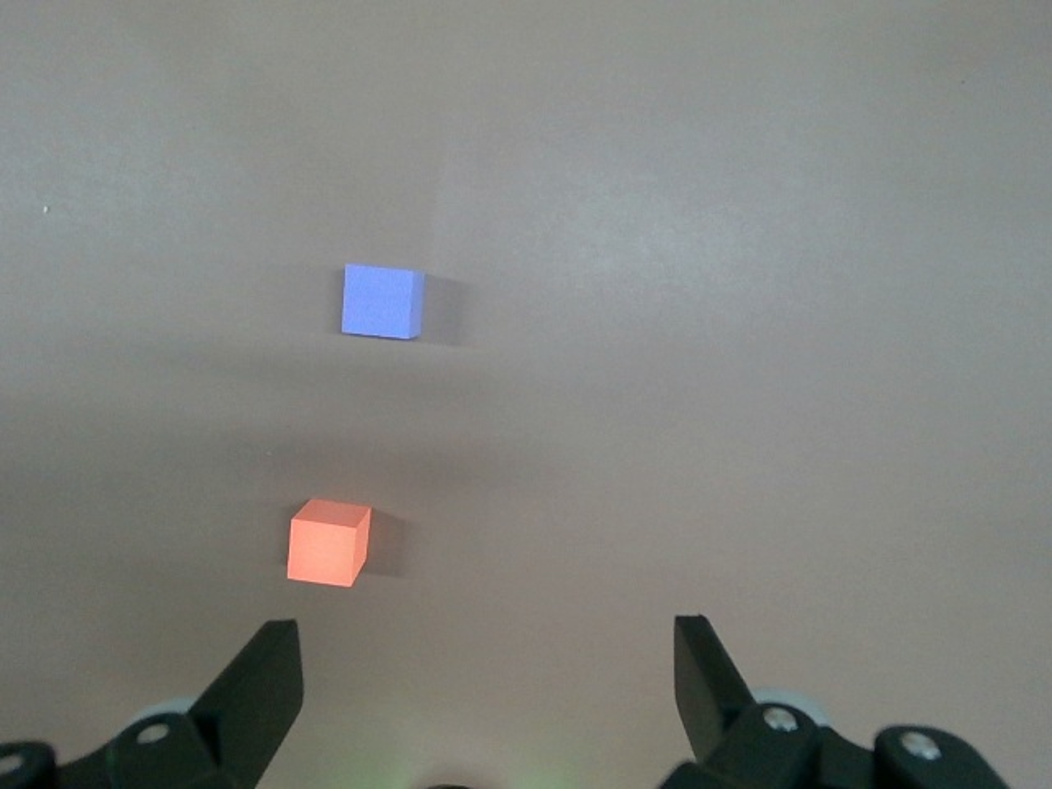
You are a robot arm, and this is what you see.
What's the camera depth reading for the blue block at (x=382, y=296) in cm? Number only.
56.0
Can I get the width of the orange block at (x=331, y=530) in cm? Number only.
7.1
Give me the width of the blue block at (x=382, y=296), please. Give it in cm. Number only.
6.7
Camera-to-orange block at (x=331, y=530) range in cm? Number only.
60.0
